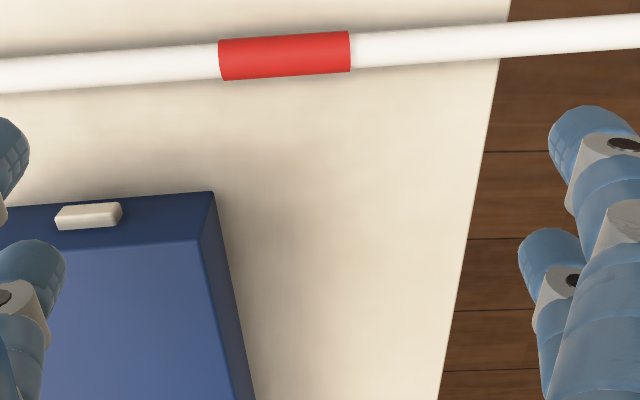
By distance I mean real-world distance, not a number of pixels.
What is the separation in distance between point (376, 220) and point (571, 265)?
167 millimetres

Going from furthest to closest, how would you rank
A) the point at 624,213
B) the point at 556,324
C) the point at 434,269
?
the point at 434,269
the point at 556,324
the point at 624,213

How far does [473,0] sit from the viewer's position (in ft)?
0.761

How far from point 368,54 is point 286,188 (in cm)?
8.9

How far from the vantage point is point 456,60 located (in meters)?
0.235

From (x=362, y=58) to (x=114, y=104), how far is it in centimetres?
12.6

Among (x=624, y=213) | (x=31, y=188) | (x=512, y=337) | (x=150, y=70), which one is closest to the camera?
(x=624, y=213)

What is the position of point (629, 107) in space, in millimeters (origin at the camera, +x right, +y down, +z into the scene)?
(676, -202, 1079)

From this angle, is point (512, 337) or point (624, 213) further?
point (512, 337)

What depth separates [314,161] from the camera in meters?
0.270

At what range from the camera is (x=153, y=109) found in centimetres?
25.2

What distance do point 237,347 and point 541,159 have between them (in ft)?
3.330

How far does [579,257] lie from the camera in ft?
0.428

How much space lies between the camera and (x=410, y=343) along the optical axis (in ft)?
1.128

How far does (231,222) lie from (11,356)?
0.611 feet

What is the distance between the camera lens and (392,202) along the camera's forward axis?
28.6 cm

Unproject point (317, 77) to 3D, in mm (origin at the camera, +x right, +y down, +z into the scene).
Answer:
(-1, -61, 247)

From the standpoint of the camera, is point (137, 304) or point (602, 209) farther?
point (137, 304)

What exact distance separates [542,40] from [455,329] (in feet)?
4.192

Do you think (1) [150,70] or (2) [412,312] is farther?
(2) [412,312]

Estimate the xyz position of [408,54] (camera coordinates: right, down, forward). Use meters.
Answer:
(0.041, -0.067, 0.228)

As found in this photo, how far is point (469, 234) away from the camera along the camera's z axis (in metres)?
1.231

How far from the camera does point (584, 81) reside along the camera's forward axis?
104.5 centimetres
